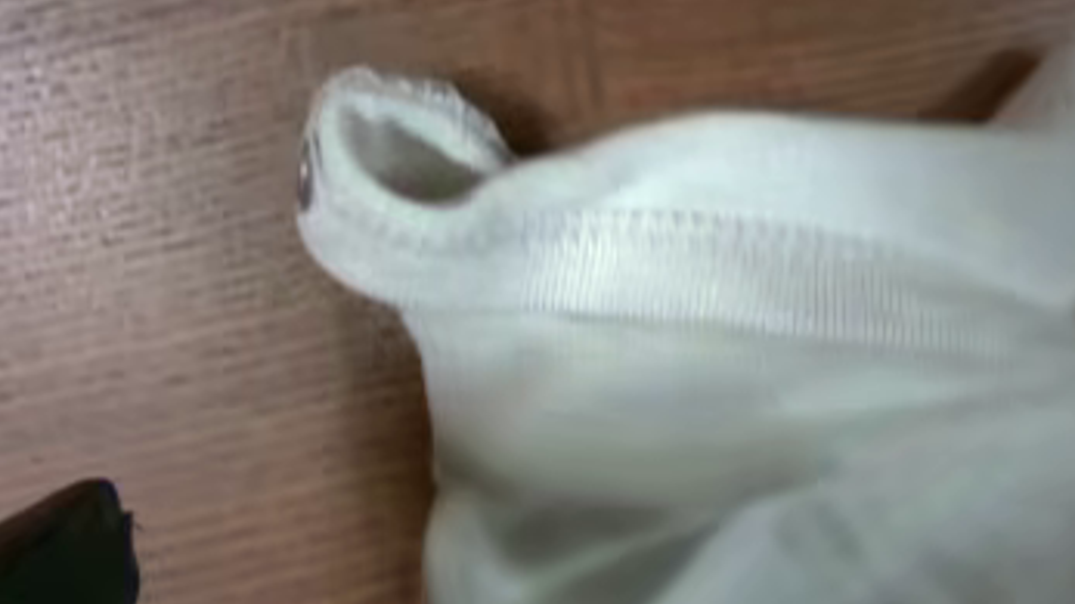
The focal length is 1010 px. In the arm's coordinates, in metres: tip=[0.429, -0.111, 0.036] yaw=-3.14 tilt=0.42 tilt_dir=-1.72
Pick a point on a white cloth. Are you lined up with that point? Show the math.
White cloth: at (816, 342)
Where the gripper would land: (594, 408)
Offset right in the image ≈ 0.031 m
Offset up in the image ≈ 0.009 m
Image right, in the arm's axes = (cos(yaw), sin(yaw)) = (cos(-3.14), sin(-3.14)) = (-1.000, -0.002)
Image up, in the arm's axes = (-sin(yaw), cos(yaw)) = (0.002, -1.000)
Move = offset right × image right + offset up × image up = 0.031 × (-1.000, -0.002) + 0.009 × (0.002, -1.000) = (-0.031, -0.009) m
New position = tip + move = (0.429, -0.111) + (-0.031, -0.009) = (0.398, -0.120) m
Length of the move = √((-0.031)² + (-0.009)²) = 0.032 m
Lined up (within 0.02 m)? 0.032 ≥ 0.02, so no
